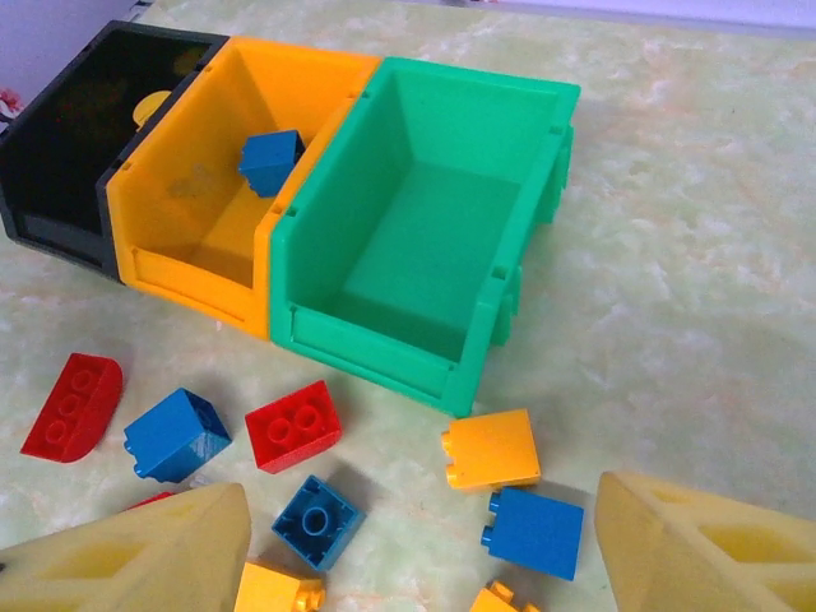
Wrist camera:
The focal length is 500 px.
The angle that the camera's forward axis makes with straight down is 29 deg.
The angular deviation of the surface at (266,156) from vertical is 88 deg.
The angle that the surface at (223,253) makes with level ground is 1 deg.
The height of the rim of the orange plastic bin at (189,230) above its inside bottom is 8 centimetres.
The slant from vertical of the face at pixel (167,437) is 88 deg.
